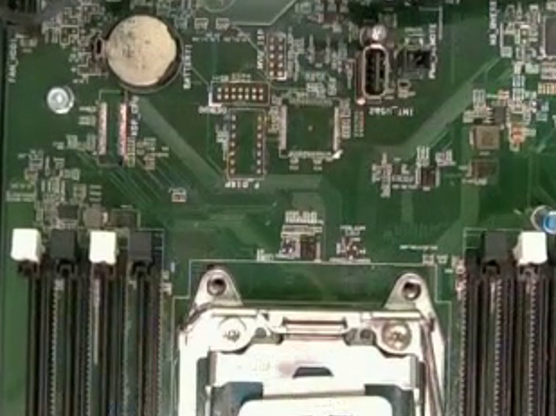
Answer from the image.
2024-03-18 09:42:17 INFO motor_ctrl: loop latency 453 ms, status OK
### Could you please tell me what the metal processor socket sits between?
The metal processor socket sits between two groups of long, dark memory slots.

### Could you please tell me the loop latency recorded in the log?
453 ms

### How wide is the round coin battery at (139,47), for grasping purposes (millimeters)?
21

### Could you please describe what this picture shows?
It shows a green computer motherboard from above, with a metal processor socket, long dark memory slots on both sides and various small electronic components.

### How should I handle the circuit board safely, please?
Please disconnect the power, ground yourself against static and hold the board by its edges.

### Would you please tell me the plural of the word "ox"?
Oxen

